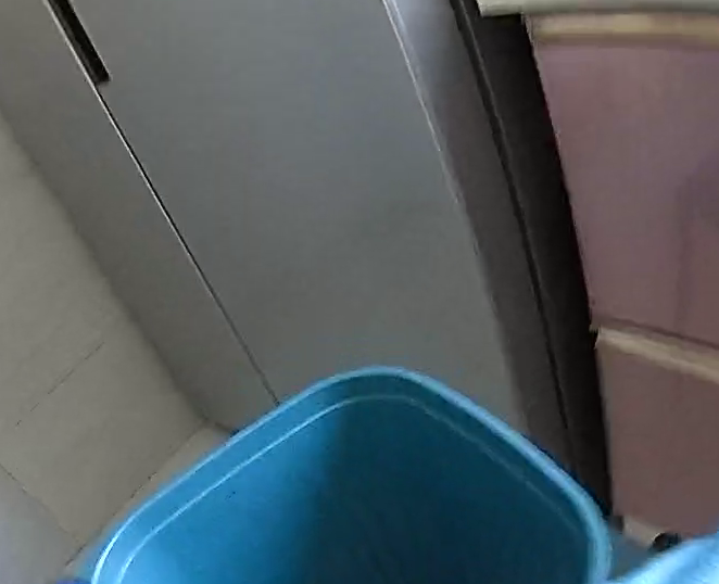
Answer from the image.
The camera depth at point x=499, y=449 is 256 mm.
By my estimate, point x=640, y=460 is 714 mm from the camera.
Between point x=306, y=251 and point x=682, y=137, the one that comes first in depth is point x=682, y=137.
In this photo, of point x=577, y=396 and point x=692, y=367, the one closer to the camera is point x=692, y=367.
